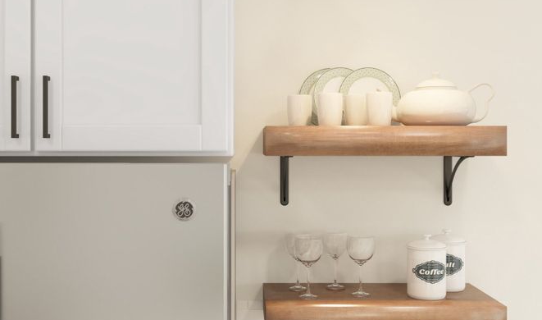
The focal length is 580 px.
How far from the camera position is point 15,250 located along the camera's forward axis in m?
1.19

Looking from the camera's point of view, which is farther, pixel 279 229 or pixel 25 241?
pixel 279 229

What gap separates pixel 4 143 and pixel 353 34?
1.04m

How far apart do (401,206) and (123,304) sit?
938 millimetres

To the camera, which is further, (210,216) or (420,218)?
(420,218)

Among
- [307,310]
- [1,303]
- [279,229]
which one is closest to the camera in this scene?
[1,303]

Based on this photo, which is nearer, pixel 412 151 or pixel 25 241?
pixel 25 241

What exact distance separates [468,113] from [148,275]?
3.06 feet

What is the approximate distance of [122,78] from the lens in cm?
138

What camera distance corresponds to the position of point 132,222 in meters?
1.20

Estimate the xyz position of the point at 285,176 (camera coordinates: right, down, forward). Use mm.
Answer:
(43, 50, 1732)

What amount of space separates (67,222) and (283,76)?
838 millimetres

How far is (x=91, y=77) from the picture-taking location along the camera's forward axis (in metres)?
1.37

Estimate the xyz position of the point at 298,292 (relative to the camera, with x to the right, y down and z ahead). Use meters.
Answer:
(0.08, 0.38, 1.66)

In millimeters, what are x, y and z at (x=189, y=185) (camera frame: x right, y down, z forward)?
(-170, 52, 1216)

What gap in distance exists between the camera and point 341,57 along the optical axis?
5.89 ft

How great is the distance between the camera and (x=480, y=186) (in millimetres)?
1820

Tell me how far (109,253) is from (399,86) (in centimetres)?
103

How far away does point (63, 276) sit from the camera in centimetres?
120

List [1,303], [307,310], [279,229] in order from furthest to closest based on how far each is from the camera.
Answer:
1. [279,229]
2. [307,310]
3. [1,303]

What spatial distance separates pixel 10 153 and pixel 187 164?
47cm

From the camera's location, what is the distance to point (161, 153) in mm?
1393

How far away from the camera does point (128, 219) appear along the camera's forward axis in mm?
1203
